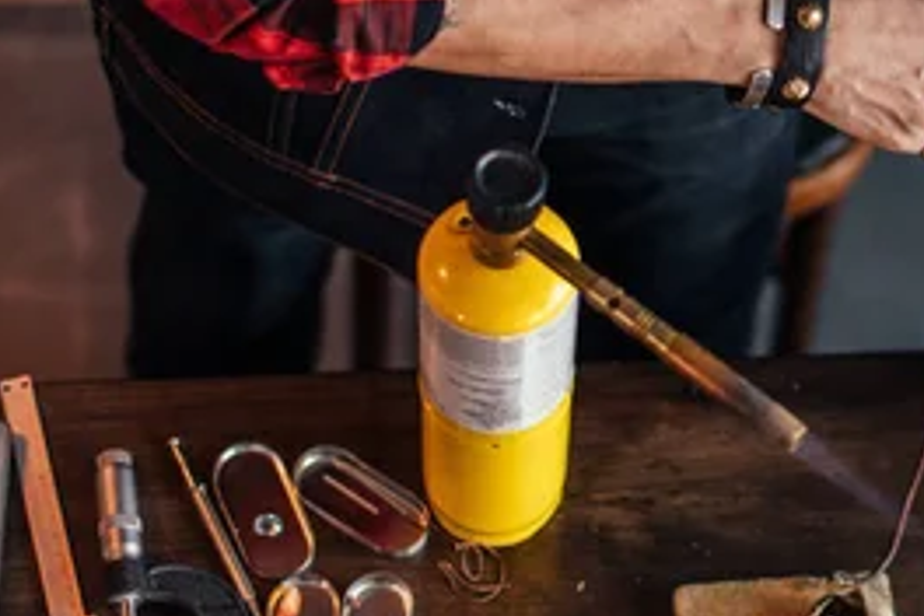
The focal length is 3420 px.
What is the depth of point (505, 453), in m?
1.690
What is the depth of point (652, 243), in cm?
207.6
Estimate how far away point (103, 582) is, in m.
1.720
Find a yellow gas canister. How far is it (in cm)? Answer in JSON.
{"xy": [495, 358], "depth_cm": 163.8}
